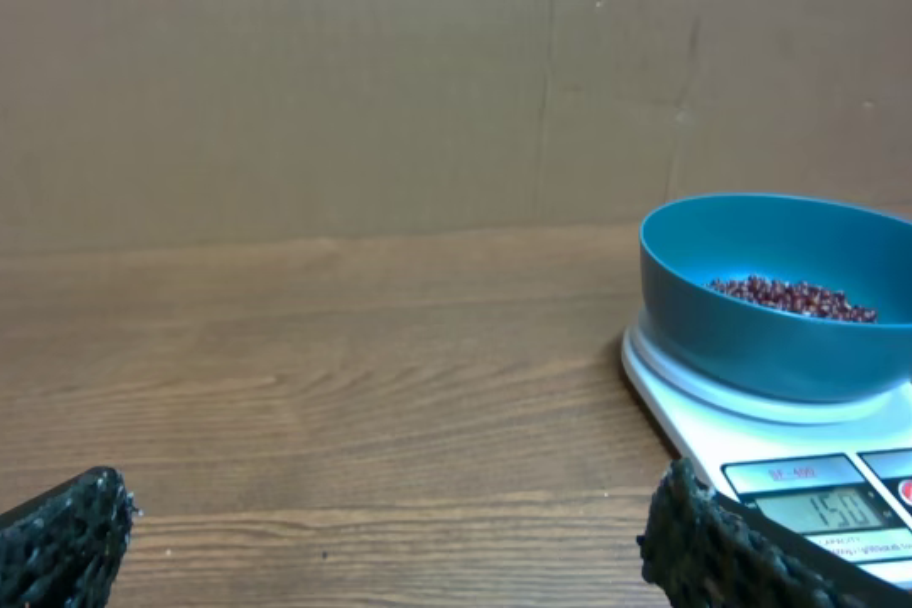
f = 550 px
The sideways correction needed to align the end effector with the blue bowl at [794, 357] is 19cm right.
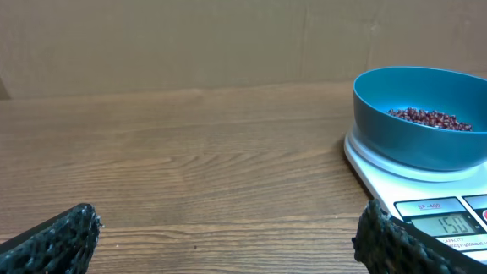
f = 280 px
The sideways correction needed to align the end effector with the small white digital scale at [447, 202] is 22cm right.
